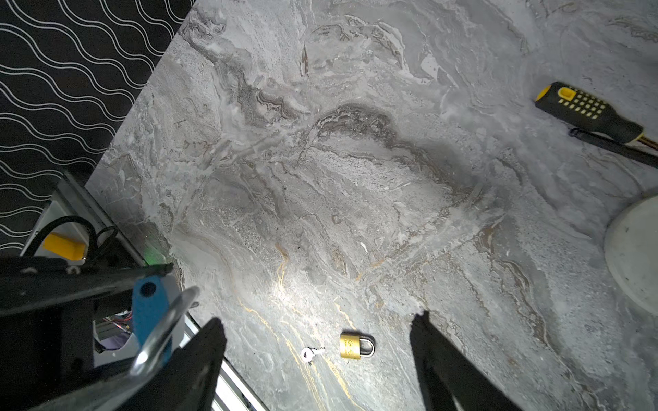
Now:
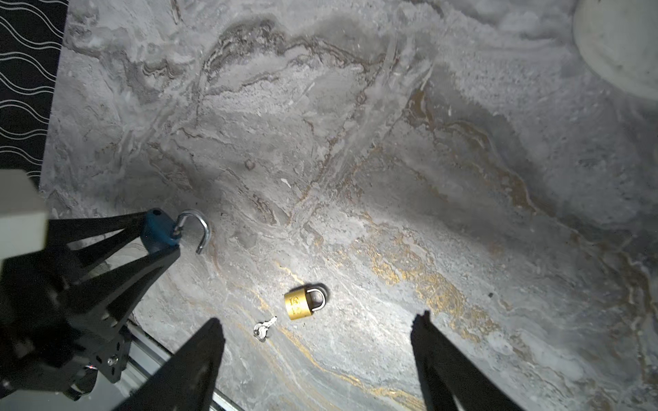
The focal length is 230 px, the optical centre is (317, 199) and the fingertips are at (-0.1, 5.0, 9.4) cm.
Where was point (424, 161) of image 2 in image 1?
[479, 278]
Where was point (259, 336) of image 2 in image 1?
[306, 359]
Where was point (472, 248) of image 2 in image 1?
[496, 355]
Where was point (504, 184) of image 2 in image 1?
[531, 320]
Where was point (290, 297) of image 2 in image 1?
[345, 339]
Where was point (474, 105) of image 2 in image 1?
[526, 256]
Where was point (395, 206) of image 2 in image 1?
[448, 302]
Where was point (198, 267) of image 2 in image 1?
[263, 282]
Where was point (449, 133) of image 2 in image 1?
[502, 267]
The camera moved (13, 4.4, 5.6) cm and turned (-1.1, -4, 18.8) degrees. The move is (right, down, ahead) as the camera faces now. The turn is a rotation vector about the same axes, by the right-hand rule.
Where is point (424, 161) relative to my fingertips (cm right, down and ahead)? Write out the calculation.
Same point in image 1: (479, 278)
Lens distortion: small
With the camera's turn undone = (479, 278) rotated by (1.1, 4, -18.8) degrees = (521, 216)
Parallax in x = 521 - 424 = 97 px
Pixels from centre = 521 - 317 = 204 px
Depth = (focal length * move right - pixels from centre * move ahead) / parallax = (230 * 13 - 204 * 5.6) / 97 = (2990 - 1142.4) / 97 = 1847.6 / 97 = 19.0 cm
Right of the camera: about 8.8 cm
Down from the camera: about -3.0 cm
From the fingertips = (right, down, depth) - fingertips = (8.8, -3.0, 19.0) - (-0.1, 5.0, 9.4) = (8.9, -8.0, 9.6) cm
Between the fingers? no
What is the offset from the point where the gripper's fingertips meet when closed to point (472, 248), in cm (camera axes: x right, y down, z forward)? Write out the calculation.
Same point in image 1: (496, 355)
Lens distortion: small
With the camera's turn undone = (496, 355) rotated by (1.1, 4, -18.8) degrees = (565, 287)
Parallax in x = 565 - 472 = 93 px
Pixels from centre = 565 - 317 = 248 px
Depth = (focal length * move right - pixels from centre * move ahead) / parallax = (230 * 13 - 248 * 5.6) / 93 = (2990 - 1388.8) / 93 = 1601.2 / 93 = 17.2 cm
Right of the camera: about 11.6 cm
Down from the camera: about 3.5 cm
From the fingertips = (right, down, depth) - fingertips = (11.6, 3.5, 17.2) - (-0.1, 5.0, 9.4) = (11.7, -1.5, 7.8) cm
Between the fingers? no
